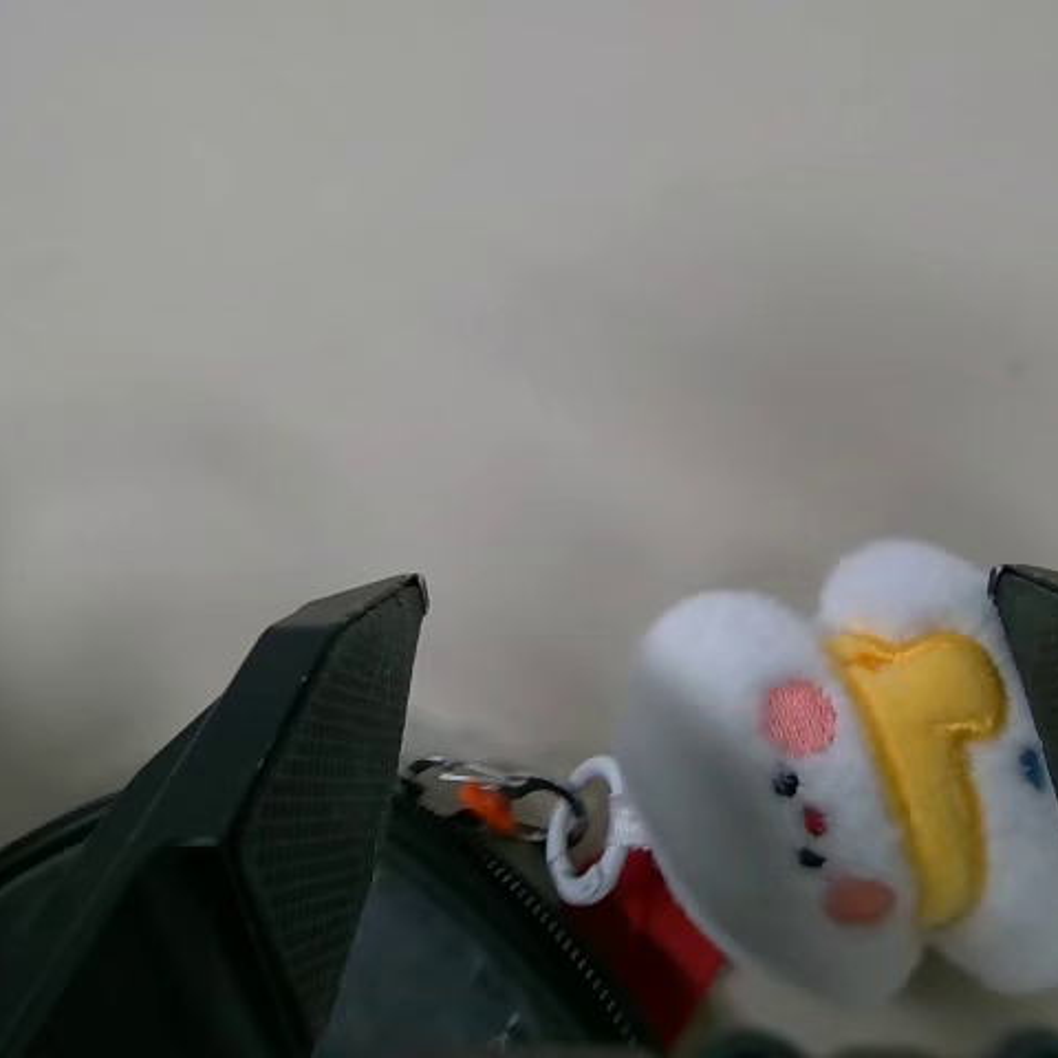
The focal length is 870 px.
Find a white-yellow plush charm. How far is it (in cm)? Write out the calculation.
Pixel: (862, 772)
Edge pixels: (779, 602), (912, 971)
Size in pixels = √((912 - 779)² + (971 - 602)²) = 392 px
Real size ≈ 5.0 cm
Depth = focal length × real size / size in pixels = 870 × 5.0 / 392 = 11.1 cm
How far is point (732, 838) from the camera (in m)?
0.11
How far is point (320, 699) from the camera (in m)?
0.07
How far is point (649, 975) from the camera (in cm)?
12.9
